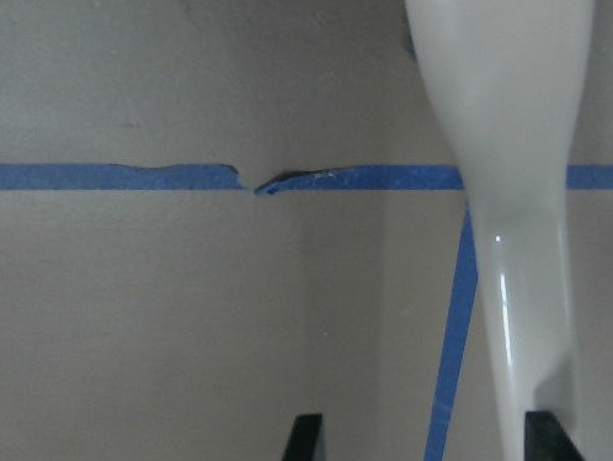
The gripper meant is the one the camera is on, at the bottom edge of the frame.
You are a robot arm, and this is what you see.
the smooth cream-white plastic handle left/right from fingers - 12 millimeters to the right.
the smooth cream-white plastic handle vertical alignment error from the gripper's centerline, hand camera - 108 millimeters up.
